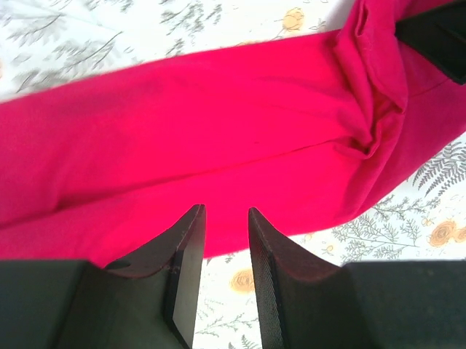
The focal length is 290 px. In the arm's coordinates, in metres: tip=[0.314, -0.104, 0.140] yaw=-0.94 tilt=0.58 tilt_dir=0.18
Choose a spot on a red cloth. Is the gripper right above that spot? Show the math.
Red cloth: at (218, 131)
Spot straight below the gripper: (189, 151)
Gap right in the image ≈ 0.027 m
Gap up in the image ≈ 0.018 m
Image right, in the arm's axes = (cos(yaw), sin(yaw)) = (cos(-0.94), sin(-0.94)) = (0.590, -0.808)
Image up, in the arm's axes = (-sin(yaw), cos(yaw)) = (0.808, 0.590)
Move = gap right × image right + gap up × image up = 0.027 × (0.590, -0.808) + 0.018 × (0.808, 0.590) = (0.030, -0.011) m
Goal = tip + move = (0.314, -0.104) + (0.030, -0.011) = (0.344, -0.115) m
Length of the move = √(0.030² + (-0.011)²) = 0.032 m
Lined up (within 0.02 m)? 0.032 ≥ 0.02, so no
